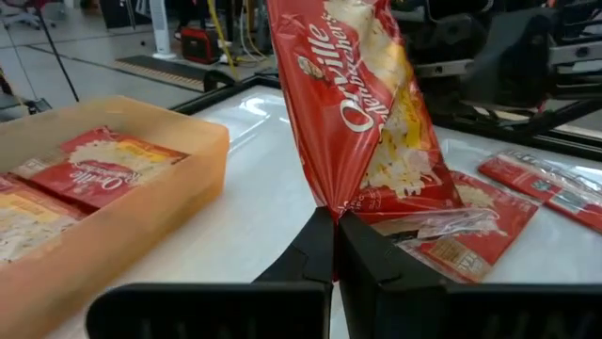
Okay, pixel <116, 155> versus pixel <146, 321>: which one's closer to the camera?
Checking pixel <116, 155> against pixel <146, 321>, the one with less depth is pixel <146, 321>.
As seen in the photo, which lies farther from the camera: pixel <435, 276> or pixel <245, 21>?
Measured from the camera, the farther of pixel <435, 276> and pixel <245, 21> is pixel <245, 21>.
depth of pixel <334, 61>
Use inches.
The estimated depth of pixel <334, 61> from the camera is 5.1 inches.
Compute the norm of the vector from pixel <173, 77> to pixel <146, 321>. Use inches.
Measured point to point, pixel <173, 77> and pixel <146, 321> are 150.4 inches apart.
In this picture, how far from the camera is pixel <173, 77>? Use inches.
In camera coordinates, pixel <173, 77> has a depth of 134.1 inches.
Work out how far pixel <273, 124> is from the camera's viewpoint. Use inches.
The camera is separated from pixel <273, 124> by 19.4 inches.
